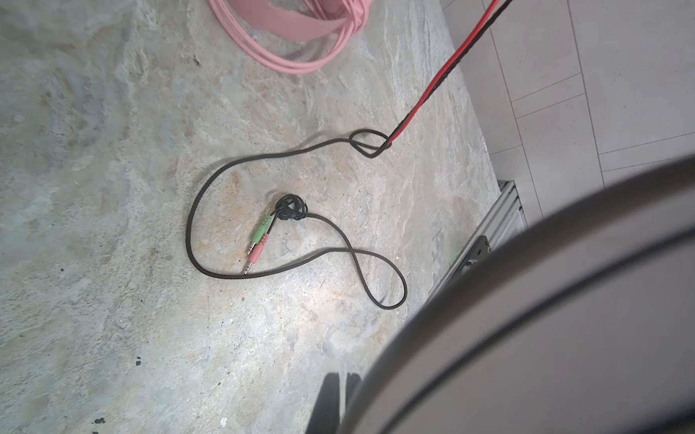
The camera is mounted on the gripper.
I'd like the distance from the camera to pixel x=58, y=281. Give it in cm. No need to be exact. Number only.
20
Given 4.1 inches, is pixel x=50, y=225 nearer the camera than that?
no
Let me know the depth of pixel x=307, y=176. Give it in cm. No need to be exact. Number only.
35
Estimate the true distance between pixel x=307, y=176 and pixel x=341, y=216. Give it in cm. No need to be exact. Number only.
7
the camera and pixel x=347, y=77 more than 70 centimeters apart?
no
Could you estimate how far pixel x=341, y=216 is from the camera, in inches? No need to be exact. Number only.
15
